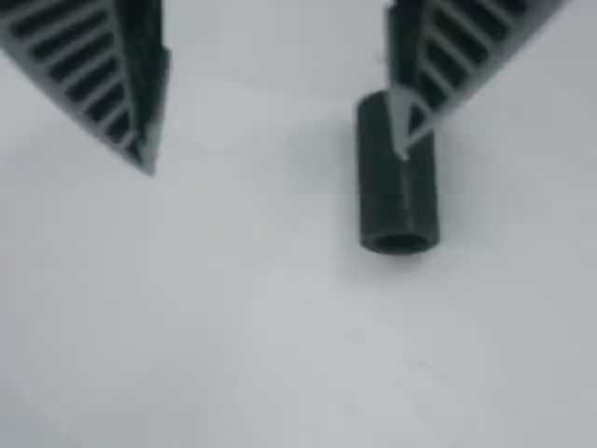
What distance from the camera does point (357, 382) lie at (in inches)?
9.42

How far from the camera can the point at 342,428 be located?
0.801 feet

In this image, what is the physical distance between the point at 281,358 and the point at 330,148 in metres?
0.117

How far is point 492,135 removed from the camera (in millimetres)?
210

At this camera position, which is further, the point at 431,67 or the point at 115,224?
the point at 115,224

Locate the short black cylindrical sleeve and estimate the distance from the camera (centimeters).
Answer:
[396, 187], 17.7 centimeters

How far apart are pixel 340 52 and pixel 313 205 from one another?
7.3 centimetres

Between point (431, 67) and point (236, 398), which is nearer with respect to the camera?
point (431, 67)

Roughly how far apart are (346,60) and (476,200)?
0.096 metres

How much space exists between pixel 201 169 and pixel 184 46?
5.6 cm

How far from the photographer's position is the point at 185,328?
0.225 meters

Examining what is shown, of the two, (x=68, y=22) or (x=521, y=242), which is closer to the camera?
(x=68, y=22)

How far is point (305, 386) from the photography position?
23.8 cm

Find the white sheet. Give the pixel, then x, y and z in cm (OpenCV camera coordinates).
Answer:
[281, 327], at (-0.6, 5.9, 22.9)

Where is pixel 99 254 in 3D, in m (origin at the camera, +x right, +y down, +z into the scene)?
(-0.097, 0.018, 0.213)

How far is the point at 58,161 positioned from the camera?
20.1 cm

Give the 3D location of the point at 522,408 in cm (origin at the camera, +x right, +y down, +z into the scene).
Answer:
(13.4, 11.2, 24.8)

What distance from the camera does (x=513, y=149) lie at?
0.213 m

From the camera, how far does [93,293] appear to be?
0.218 metres
